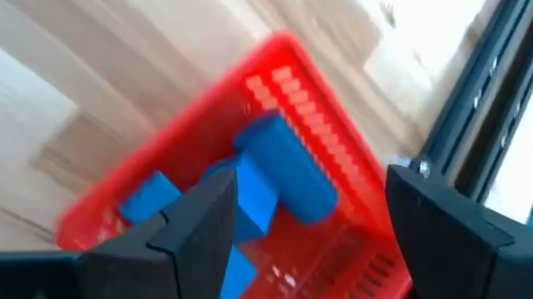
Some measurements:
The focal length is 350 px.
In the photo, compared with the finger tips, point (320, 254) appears lower.
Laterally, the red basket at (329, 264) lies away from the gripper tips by 1.9 centimeters right.
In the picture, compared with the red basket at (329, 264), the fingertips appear higher.
